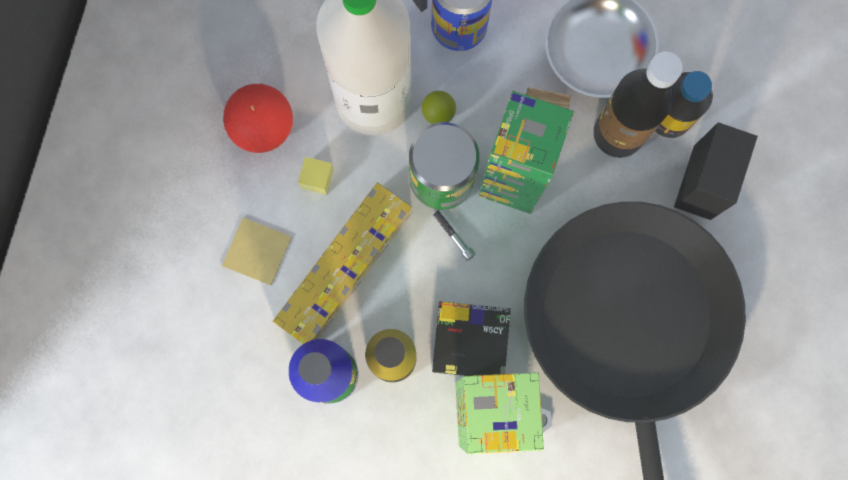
Q: Give me the range from the camera to the box @ (525,152).
(A) 987 mm (B) 663 mm
A: (A) 987 mm
Q: Give the depth of the spot at pixel (570,34) relative to the camera.
(A) 1210 mm (B) 555 mm
A: (A) 1210 mm
Q: Quick sanity check: the pan @ (635,316) more than 2800 mm out from the camera?
(A) No (B) Yes
A: (A) No
